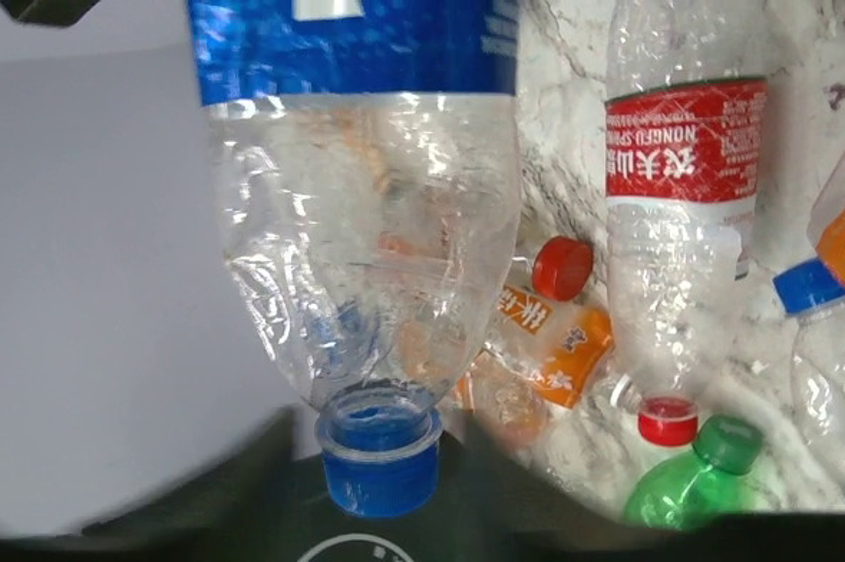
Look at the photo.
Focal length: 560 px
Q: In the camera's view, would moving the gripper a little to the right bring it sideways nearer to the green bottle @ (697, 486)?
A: yes
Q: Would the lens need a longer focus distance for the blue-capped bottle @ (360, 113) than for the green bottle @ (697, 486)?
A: no
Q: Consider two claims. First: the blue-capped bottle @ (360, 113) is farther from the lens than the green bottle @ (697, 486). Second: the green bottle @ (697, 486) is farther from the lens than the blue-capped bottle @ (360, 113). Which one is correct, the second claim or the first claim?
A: the second claim
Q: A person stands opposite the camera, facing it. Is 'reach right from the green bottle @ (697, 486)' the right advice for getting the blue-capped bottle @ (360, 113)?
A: yes
